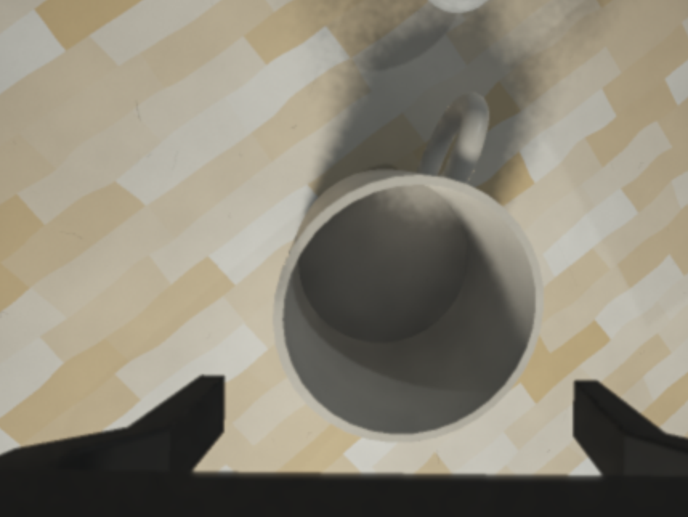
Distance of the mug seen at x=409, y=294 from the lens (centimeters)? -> About 22.0cm.
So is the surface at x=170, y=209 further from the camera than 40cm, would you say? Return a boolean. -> False
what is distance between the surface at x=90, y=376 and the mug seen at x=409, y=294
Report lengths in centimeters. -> About 15.3cm.
